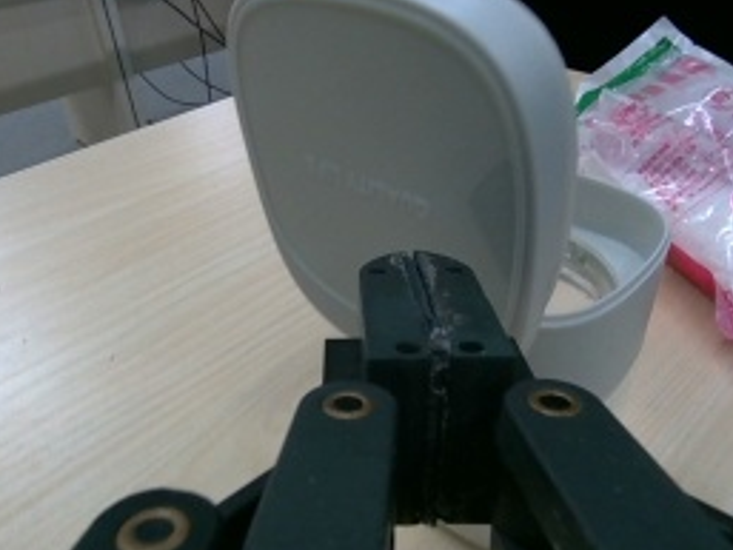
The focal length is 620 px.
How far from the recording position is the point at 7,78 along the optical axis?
145.7 cm

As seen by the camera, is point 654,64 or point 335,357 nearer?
point 335,357

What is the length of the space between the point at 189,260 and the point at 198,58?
1.580 meters

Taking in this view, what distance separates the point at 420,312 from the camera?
0.303ft

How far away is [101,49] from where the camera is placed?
1570 millimetres

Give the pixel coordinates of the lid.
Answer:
[400, 132]

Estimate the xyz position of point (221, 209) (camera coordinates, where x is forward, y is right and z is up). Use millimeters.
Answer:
(395, -93, 42)

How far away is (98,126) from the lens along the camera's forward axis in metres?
1.895

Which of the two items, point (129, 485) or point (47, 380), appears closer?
point (129, 485)

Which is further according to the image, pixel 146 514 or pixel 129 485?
pixel 129 485

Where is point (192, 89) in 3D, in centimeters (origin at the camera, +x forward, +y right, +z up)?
(180.2, -51.2, 54.6)

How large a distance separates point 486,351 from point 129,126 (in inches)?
72.27

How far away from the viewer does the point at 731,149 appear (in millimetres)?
296

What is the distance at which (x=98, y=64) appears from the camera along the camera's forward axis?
1584mm

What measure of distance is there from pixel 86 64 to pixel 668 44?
1.535 metres

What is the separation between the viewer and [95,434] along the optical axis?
25.3cm

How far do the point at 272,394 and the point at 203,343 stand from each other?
1.98 inches

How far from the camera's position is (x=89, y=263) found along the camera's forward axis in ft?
1.158
